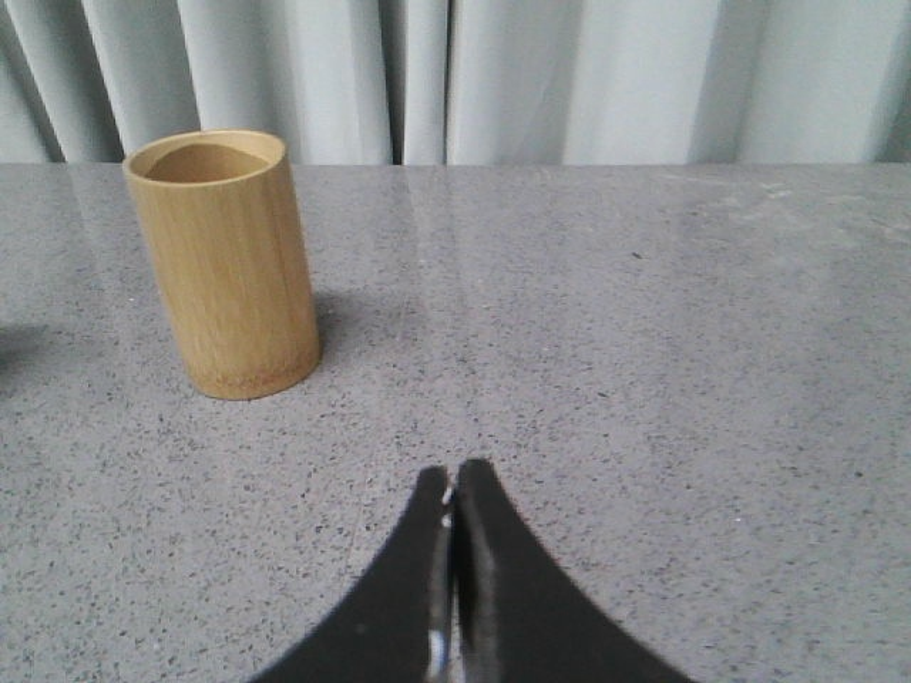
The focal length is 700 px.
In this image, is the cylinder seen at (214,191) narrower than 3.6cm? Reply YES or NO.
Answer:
NO
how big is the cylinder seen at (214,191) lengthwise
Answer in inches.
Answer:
5.8
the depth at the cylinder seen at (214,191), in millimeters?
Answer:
323
